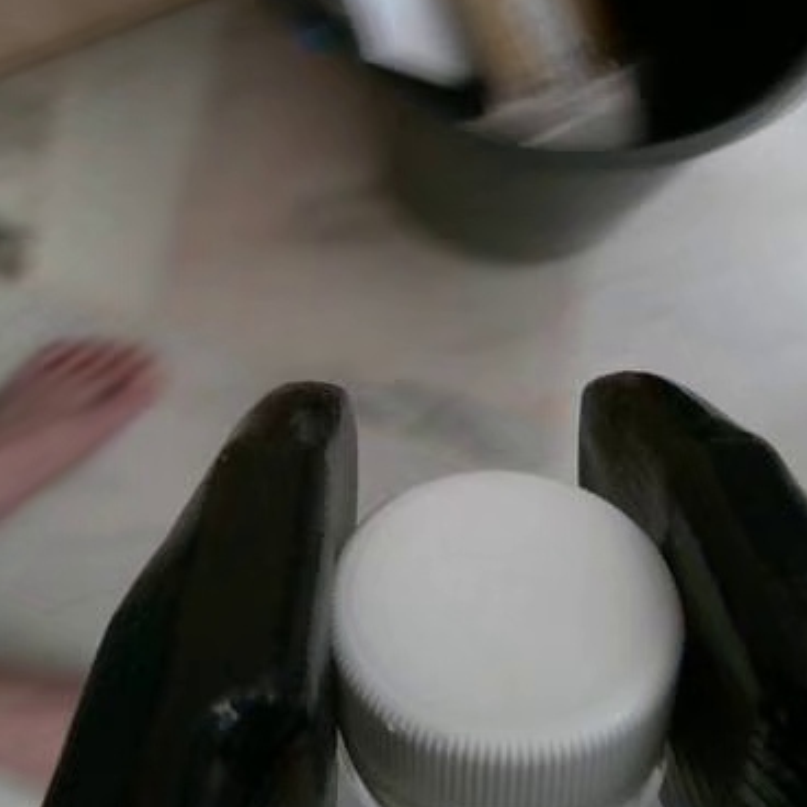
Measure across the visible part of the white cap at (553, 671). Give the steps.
Actual size ≈ 2.5 cm
Endpoints: (338, 671), (678, 671)
Size in pixels = 678 - 338 = 340 px
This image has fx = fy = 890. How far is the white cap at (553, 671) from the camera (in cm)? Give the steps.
Depth = focal length · actual size / size in pixels = 890 · 2.5 / 340 = 6.5 cm
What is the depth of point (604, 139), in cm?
55.3
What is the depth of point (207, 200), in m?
0.766
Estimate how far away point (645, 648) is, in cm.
6.5
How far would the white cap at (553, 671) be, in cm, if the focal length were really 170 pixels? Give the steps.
Depth = focal length · actual size / size in pixels = 170 · 2.5 / 340 = 1.2 cm
